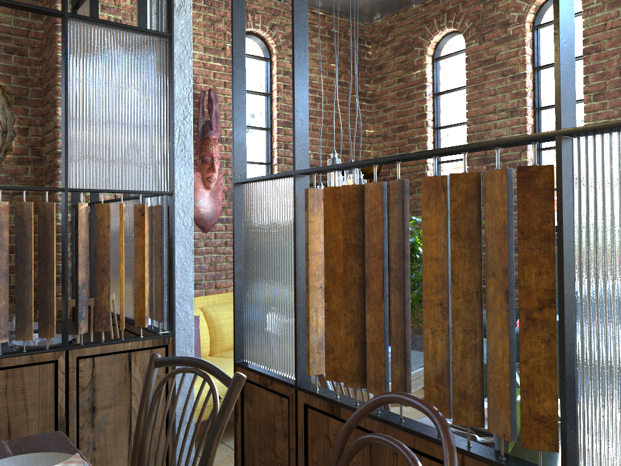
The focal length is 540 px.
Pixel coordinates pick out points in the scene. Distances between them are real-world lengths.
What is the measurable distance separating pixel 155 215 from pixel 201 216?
6.37ft

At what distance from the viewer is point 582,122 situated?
4.07 m

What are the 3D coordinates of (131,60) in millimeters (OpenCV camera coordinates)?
(-727, -698, 2131)

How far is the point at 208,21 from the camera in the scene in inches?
170

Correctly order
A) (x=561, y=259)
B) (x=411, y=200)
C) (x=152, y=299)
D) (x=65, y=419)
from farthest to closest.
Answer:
(x=411, y=200)
(x=152, y=299)
(x=65, y=419)
(x=561, y=259)

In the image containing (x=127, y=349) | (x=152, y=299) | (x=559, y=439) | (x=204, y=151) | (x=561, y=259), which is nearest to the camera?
(x=561, y=259)

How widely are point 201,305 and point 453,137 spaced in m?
2.63

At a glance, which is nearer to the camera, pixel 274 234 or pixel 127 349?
pixel 274 234

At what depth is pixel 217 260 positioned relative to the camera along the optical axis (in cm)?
438

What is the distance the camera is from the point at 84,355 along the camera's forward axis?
78.9 inches

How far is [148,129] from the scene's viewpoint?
85.8 inches

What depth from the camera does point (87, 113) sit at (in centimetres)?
202

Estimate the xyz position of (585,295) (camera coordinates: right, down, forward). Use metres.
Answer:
(0.46, 0.10, 0.95)

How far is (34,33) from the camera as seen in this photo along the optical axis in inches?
137

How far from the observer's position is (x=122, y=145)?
2.11 m

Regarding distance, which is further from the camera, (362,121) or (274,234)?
(362,121)

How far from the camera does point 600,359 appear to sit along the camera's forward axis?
0.94m

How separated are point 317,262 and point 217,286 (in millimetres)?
3025

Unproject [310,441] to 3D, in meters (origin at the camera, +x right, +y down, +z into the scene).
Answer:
(0.00, 0.56, 1.49)

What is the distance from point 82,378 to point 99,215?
2.05 ft

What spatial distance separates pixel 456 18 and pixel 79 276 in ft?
13.0

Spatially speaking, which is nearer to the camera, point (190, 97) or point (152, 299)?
point (152, 299)

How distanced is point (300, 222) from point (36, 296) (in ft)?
8.90
